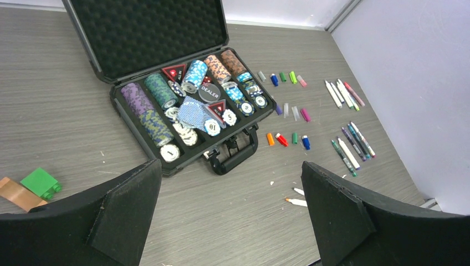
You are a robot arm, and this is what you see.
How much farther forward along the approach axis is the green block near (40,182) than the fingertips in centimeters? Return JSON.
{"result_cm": 10.2}
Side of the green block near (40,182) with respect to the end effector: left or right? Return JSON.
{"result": "left"}
